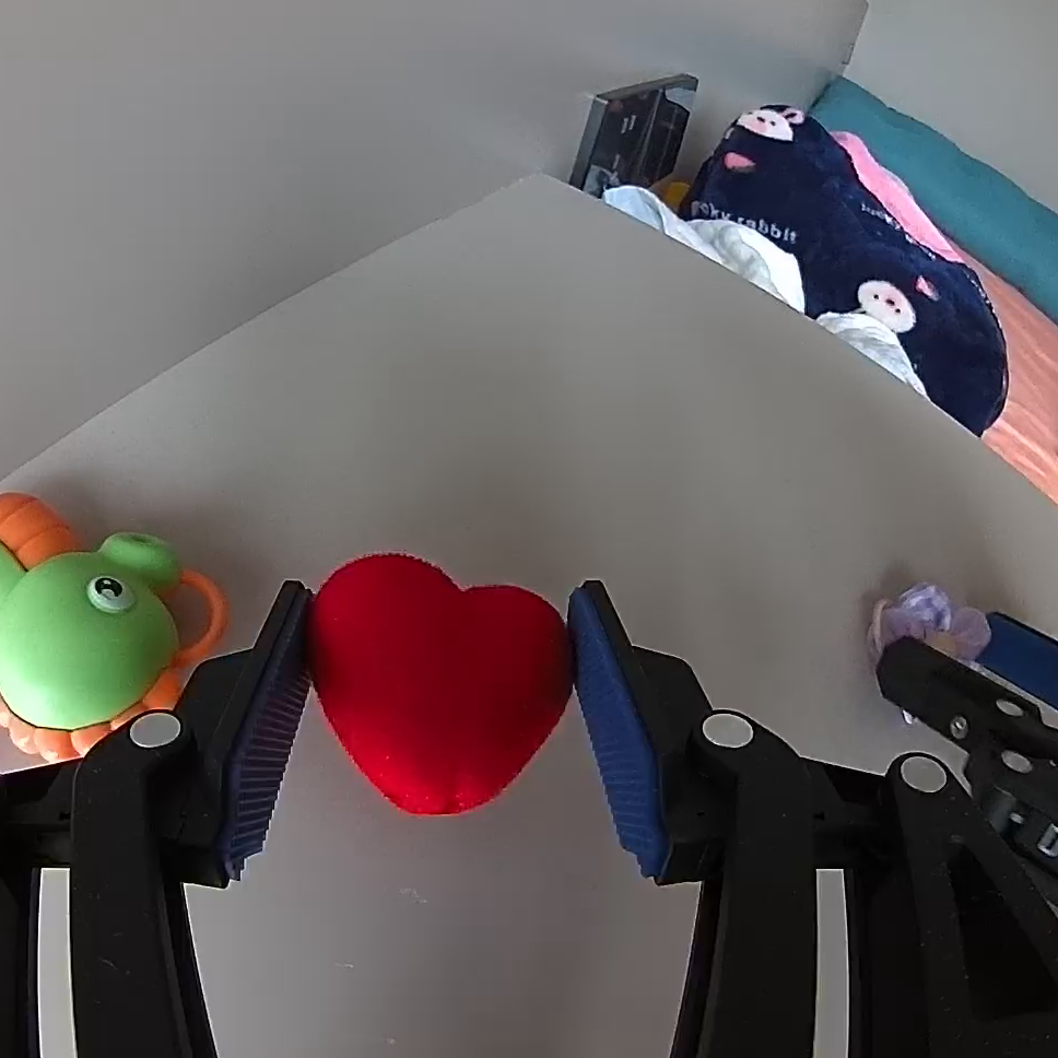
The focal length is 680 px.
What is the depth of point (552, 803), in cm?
12.9
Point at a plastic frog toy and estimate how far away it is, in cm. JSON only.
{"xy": [68, 634], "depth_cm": 10.5}
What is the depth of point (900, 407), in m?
0.253
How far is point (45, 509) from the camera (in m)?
0.130
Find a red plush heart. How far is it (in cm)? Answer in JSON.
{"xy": [438, 683], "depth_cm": 10.0}
